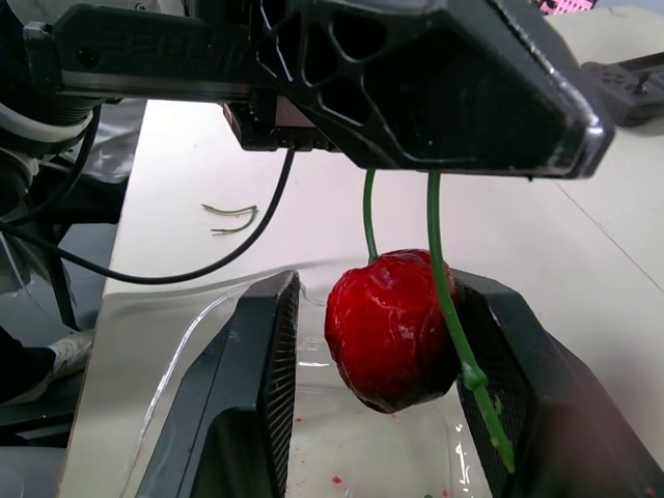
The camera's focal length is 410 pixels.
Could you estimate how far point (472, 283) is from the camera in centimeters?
Around 8.2 cm
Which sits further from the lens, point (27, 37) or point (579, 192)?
Point (579, 192)
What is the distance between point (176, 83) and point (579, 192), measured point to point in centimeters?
Around 35.6 cm
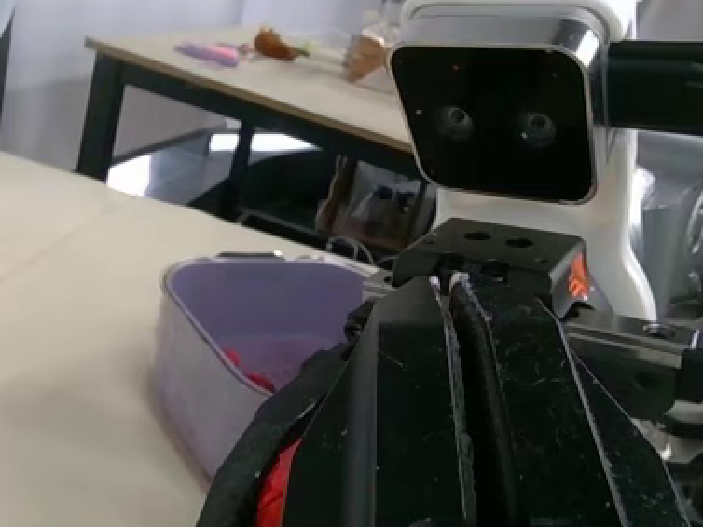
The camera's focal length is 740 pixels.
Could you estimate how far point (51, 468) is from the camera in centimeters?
Around 34.7 cm
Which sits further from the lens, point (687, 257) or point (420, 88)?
Point (687, 257)
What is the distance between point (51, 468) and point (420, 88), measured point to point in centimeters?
Around 28.5 cm
